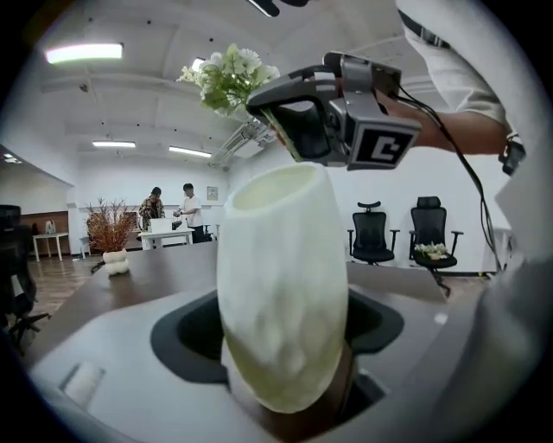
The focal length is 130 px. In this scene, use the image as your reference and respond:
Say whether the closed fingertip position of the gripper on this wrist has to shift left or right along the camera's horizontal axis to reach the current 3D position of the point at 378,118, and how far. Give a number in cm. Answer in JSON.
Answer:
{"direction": "right", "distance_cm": 8.3}

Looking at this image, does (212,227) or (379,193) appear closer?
(379,193)

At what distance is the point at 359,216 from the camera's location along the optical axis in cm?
183.0

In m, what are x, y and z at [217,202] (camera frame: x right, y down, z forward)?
(-2.460, -0.738, 4.847)

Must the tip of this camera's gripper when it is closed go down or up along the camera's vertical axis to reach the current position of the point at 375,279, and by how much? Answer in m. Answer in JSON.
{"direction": "down", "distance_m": 0.097}

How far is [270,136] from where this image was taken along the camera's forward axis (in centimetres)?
264.0

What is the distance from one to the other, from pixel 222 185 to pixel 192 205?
2.875 meters

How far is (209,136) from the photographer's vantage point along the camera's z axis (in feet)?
10.417

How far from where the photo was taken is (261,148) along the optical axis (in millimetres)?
3232

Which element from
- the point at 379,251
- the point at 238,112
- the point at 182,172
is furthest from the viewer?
the point at 182,172

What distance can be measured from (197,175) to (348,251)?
5.223 meters

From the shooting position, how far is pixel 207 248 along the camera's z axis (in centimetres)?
73.1

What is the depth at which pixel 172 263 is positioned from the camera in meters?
0.452

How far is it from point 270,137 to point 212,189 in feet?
10.449

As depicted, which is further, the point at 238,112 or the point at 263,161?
the point at 263,161

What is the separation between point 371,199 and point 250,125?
2632 mm

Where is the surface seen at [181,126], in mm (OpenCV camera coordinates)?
(-2581, -2491, 2478)

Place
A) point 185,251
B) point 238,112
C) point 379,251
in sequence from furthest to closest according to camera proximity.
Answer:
point 238,112, point 379,251, point 185,251

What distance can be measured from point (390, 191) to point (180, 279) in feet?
8.106

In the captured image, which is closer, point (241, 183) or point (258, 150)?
point (258, 150)

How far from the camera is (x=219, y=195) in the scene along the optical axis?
4886 mm

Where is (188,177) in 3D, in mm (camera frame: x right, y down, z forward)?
(-3223, -1557, 3963)

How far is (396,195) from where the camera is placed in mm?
1558

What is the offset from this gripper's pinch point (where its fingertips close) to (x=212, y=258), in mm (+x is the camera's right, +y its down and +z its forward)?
(-313, 116, 439)

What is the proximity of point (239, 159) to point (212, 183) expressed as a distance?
1.415 metres

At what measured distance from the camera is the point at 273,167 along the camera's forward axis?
3.307 meters

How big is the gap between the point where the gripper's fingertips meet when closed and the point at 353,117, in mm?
155
